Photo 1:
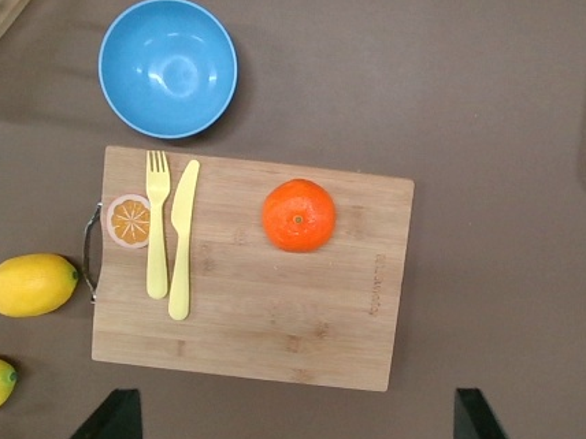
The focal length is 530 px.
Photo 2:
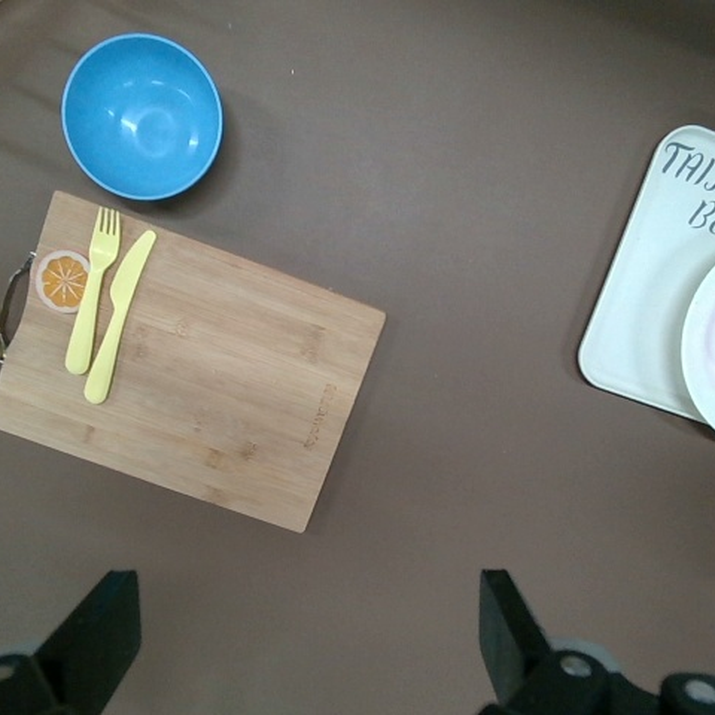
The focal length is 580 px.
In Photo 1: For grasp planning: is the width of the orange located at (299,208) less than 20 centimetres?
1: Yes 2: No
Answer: 1
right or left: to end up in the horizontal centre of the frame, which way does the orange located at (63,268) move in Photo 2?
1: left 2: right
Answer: 2
